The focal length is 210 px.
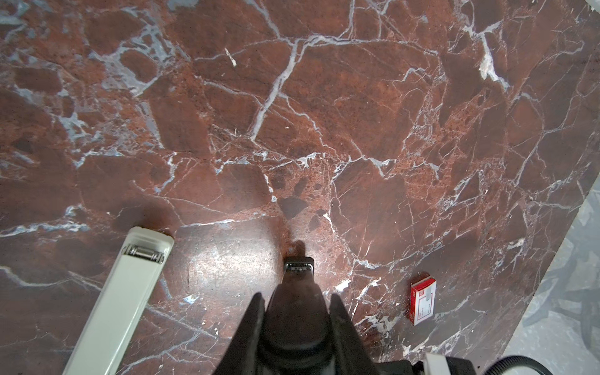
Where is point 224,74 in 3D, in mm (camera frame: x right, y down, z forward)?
(-55, -78, 157)

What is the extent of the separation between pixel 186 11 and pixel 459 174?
335 mm

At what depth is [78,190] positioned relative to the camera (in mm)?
149

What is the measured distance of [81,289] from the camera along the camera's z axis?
169 mm

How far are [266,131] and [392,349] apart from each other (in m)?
0.396

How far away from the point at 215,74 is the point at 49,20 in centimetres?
8.9

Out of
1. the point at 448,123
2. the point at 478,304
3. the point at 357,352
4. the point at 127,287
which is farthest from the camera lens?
the point at 478,304

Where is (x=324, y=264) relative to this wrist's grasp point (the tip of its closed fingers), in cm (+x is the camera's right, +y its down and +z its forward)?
(3.1, 3.4, 15.2)

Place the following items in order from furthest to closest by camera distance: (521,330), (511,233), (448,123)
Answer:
1. (521,330)
2. (511,233)
3. (448,123)

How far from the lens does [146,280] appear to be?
0.487 feet

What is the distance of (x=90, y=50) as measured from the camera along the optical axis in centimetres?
13.0

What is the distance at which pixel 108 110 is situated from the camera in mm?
141

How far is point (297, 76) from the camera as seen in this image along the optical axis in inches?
6.87

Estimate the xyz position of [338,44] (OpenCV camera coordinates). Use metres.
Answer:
(0.033, -0.113, 0.178)

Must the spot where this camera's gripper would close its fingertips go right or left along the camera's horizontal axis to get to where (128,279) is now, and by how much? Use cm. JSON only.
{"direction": "left", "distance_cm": 11.6}

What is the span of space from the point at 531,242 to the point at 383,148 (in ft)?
1.433

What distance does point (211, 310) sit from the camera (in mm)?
214

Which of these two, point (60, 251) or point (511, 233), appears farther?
point (511, 233)

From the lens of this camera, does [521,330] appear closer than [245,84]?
No

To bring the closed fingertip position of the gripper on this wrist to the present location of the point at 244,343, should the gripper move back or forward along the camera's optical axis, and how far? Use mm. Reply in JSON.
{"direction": "back", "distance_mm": 28}

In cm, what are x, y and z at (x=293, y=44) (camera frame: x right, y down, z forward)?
(-0.4, -10.5, 16.6)

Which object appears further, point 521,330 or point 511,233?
point 521,330

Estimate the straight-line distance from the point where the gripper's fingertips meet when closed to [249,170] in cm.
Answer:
11.9

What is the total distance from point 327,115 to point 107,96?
0.162 m

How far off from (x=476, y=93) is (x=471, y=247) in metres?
0.231

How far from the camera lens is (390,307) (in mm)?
317

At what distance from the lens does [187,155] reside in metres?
0.165
